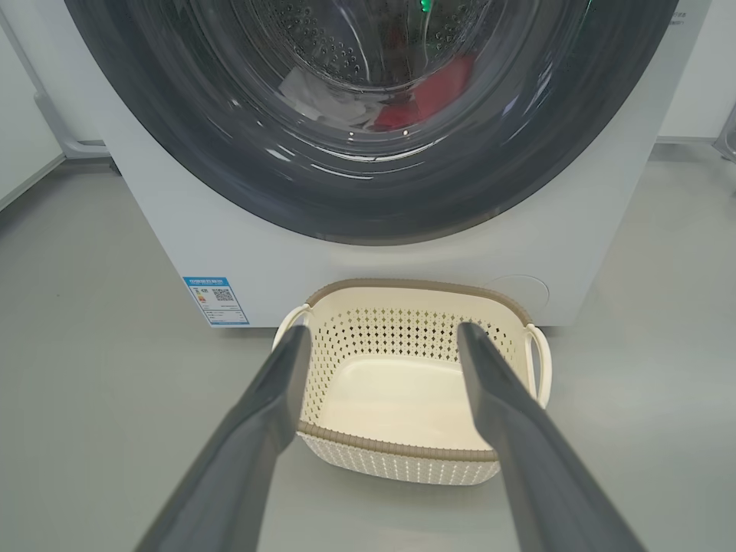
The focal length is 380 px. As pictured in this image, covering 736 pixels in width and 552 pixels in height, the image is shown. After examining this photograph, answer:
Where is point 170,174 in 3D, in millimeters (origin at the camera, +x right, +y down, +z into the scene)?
(-227, -117, 442)

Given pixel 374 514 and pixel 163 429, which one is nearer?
pixel 374 514

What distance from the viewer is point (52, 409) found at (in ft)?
1.827

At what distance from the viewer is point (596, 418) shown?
49.0cm

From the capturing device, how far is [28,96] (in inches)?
38.24

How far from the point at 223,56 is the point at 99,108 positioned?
14.5 cm

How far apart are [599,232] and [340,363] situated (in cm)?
39.0

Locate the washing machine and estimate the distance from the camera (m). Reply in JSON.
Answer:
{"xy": [578, 244], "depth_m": 0.468}

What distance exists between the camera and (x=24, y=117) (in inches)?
37.92

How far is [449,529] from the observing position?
1.335 ft

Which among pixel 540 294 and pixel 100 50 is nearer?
pixel 100 50

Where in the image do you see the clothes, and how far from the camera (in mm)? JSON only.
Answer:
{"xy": [424, 93], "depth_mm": 405}

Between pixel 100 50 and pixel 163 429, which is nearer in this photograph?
pixel 100 50

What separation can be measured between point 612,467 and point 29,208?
141.9cm

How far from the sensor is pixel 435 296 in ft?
1.655

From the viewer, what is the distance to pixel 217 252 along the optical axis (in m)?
0.512

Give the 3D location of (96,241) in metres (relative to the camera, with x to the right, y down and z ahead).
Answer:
(-0.630, -0.081, 0.881)

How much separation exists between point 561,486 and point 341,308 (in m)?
0.474

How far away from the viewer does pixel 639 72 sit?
0.297 m
